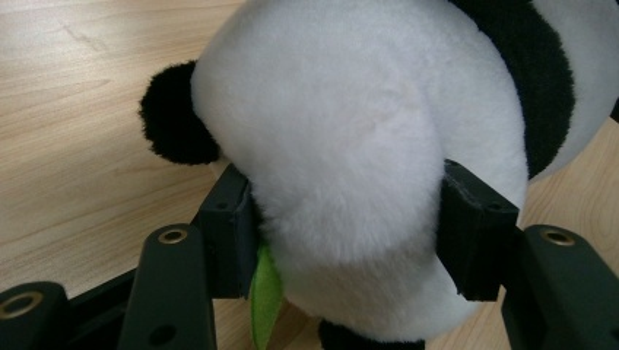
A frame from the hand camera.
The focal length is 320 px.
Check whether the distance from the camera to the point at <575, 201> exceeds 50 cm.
nope
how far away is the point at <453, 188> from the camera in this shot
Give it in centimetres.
I'd estimate 7.9 cm.
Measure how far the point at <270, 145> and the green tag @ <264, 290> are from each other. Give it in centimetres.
Looks like 4.1 cm.
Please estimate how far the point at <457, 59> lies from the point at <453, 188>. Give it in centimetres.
It's about 5.3 cm.
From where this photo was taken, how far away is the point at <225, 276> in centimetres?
7.6 cm from the camera.
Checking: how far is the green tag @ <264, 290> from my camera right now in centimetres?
About 8.7 cm.
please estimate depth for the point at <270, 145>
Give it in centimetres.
The camera is 9.4 cm from the point at <270, 145>.
